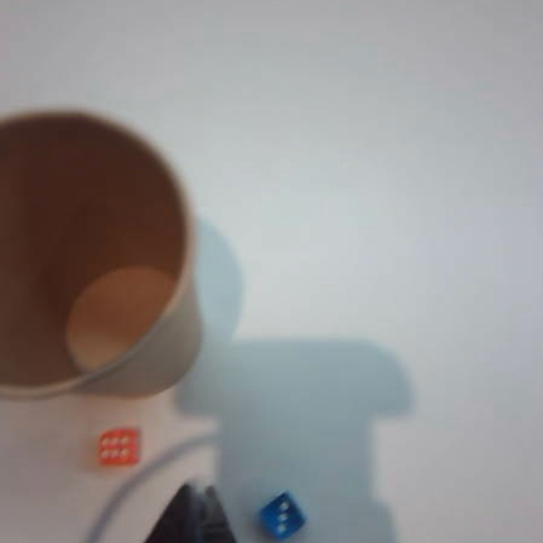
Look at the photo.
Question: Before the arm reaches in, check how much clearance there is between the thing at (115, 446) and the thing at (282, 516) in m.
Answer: 0.046 metres

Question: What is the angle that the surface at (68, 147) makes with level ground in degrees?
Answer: 80°

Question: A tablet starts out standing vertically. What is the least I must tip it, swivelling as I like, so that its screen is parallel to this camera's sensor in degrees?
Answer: 70°

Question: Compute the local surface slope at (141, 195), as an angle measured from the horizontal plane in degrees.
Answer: 85°

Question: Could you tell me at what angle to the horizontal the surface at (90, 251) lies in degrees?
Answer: 85°

